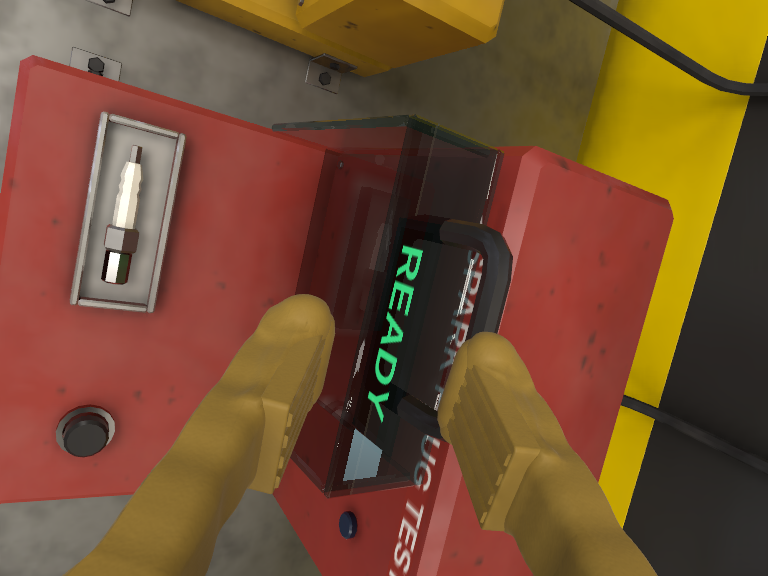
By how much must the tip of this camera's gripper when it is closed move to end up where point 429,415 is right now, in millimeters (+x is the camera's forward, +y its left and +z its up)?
(57, -15, -26)

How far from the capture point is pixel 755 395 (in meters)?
0.411

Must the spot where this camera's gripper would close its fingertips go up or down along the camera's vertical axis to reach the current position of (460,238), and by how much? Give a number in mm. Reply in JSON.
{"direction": "up", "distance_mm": 38}

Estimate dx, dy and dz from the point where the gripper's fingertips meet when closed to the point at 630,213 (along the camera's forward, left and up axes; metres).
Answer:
(0.120, -0.118, 0.056)

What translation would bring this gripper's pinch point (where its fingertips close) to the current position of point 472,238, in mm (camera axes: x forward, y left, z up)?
(49, -30, 37)

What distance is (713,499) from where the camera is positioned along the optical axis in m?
0.425

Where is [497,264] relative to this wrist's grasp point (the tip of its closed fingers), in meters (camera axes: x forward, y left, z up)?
(0.040, -0.036, 0.028)

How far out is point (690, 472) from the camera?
0.443 metres

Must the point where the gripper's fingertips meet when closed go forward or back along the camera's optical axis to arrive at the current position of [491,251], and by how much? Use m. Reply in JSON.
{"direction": "forward", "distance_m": 0.042}

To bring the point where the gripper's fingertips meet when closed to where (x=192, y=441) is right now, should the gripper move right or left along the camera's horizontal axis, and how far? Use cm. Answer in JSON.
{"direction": "left", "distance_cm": 3.1}

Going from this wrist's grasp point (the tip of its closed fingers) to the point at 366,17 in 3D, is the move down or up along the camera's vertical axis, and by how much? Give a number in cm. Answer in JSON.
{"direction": "up", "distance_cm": 17.2}

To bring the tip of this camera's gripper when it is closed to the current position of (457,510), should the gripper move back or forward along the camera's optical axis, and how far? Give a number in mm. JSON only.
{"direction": "forward", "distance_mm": 102}

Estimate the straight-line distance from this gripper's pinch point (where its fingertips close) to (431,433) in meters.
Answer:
0.066

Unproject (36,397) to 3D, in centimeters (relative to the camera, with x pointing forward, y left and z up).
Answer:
(31.1, 20.5, -6.5)

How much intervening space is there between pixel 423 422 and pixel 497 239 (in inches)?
2.79

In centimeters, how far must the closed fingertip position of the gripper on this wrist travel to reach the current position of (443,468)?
12.0

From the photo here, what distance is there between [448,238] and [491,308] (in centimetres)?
3.3

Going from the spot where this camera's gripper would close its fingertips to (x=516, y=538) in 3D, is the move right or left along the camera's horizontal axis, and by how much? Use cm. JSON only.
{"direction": "right", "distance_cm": 2.4}

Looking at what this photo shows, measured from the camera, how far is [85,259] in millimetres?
306
